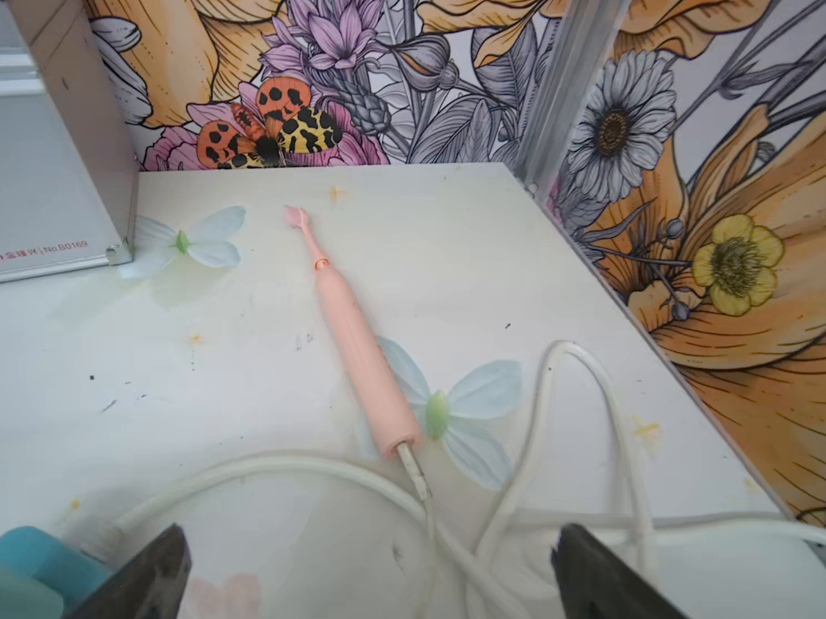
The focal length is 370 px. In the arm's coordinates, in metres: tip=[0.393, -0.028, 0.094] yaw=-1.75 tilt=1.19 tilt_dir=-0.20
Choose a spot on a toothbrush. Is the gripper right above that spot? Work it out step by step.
Toothbrush: pixel (394, 425)
Spot straight below the gripper: (364, 600)
Error right in the picture: about 0.014 m
Error up in the picture: about 0.069 m
Picture right, in the arm's axes = (cos(yaw), sin(yaw)) = (cos(-1.75), sin(-1.75)) = (-0.178, -0.984)
Picture up, in the arm's axes = (-sin(yaw), cos(yaw)) = (0.984, -0.178)
Move = error right * picture right + error up * picture up = 0.014 * (-0.178, -0.984) + 0.069 * (0.984, -0.178) = (0.065, -0.026) m
Goal = tip + move = (0.393, -0.028) + (0.065, -0.026) = (0.458, -0.054) m
Length of the move = sqrt(0.065^2 + (-0.026)^2) = 0.070 m
Lined up (within 0.02 m)? 0.070 >= 0.02, so no
